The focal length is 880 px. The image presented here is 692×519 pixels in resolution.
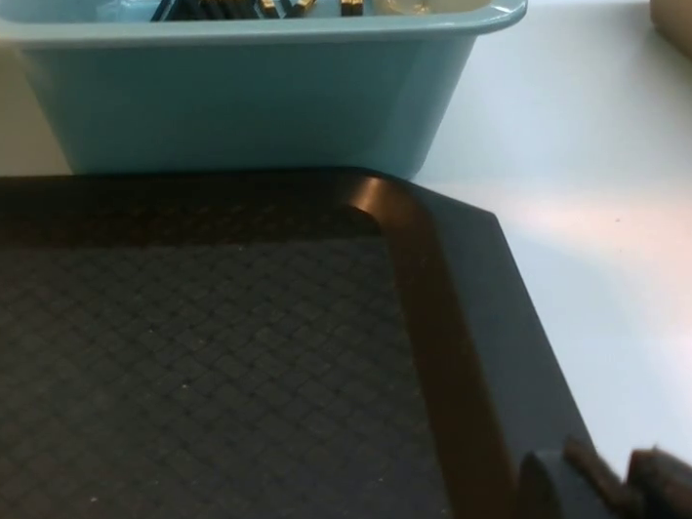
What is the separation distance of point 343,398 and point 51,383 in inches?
4.08

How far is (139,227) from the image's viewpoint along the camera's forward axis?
38.3 cm

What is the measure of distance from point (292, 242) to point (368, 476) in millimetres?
128

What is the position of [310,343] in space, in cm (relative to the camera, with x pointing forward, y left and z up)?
(32.7, 1.3, -3.1)

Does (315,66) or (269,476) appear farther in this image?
(315,66)

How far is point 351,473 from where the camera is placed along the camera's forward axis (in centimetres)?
27.9

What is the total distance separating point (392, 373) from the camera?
12.46 inches

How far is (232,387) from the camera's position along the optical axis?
0.307m

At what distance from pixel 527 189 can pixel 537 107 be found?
82mm

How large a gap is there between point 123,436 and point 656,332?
0.664ft

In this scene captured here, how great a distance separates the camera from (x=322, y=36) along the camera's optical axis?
0.348 meters

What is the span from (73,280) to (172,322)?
0.166 feet

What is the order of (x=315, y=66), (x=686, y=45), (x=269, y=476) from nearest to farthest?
(x=269, y=476)
(x=315, y=66)
(x=686, y=45)

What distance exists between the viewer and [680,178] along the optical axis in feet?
1.430

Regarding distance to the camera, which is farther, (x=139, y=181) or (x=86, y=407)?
(x=139, y=181)

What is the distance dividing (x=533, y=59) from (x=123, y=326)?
316 mm

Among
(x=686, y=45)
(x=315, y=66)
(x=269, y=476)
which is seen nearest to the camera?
(x=269, y=476)

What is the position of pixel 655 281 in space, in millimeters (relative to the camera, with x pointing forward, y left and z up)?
(372, -125, -9)

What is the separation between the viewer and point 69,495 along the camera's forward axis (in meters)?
0.269

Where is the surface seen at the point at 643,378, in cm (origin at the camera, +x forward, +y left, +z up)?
(32.7, -10.6, -4.3)

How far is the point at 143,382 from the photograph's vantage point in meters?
0.308

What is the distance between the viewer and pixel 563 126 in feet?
1.552

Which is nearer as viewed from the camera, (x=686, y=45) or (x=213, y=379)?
(x=213, y=379)
